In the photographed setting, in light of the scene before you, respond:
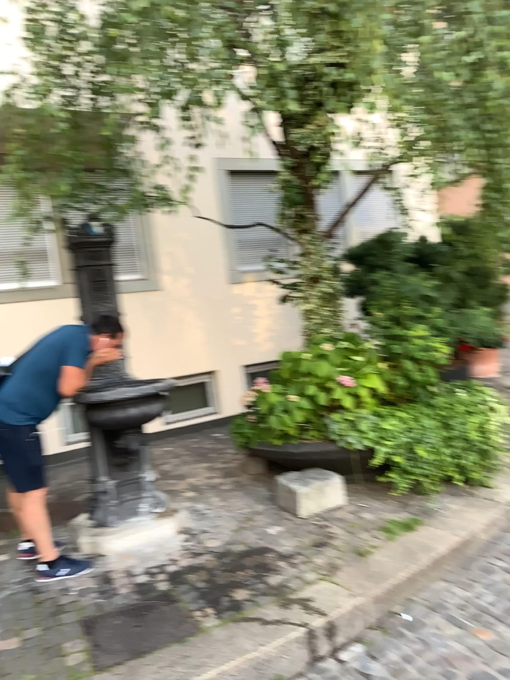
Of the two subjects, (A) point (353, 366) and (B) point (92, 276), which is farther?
(A) point (353, 366)

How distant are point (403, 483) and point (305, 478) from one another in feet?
2.16

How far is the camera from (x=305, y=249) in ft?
15.9

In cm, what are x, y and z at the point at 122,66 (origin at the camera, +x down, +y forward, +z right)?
(-111, 232, -55)

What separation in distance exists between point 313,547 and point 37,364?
1.91 m

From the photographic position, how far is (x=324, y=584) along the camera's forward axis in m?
2.93

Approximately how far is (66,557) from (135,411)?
103 centimetres

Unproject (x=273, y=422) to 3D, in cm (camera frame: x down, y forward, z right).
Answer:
(61, 411, 13)

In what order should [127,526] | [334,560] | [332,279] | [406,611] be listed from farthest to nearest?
[332,279], [127,526], [334,560], [406,611]

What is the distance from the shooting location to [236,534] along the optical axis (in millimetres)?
3609

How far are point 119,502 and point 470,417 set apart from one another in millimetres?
2550

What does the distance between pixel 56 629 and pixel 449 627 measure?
6.15 feet

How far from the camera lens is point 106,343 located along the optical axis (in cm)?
343

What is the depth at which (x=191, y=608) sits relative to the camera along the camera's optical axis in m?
2.81

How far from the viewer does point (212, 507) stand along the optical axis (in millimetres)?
4102

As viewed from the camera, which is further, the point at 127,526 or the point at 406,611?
the point at 127,526

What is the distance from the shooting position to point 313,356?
423cm

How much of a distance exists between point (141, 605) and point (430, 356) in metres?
2.45

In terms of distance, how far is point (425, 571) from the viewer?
3.06 meters

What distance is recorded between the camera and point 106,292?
3.79 metres

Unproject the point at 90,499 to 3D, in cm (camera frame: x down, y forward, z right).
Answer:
(113, 397, -116)

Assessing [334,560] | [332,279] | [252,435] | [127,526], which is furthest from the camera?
[332,279]

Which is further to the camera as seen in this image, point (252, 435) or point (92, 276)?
point (252, 435)
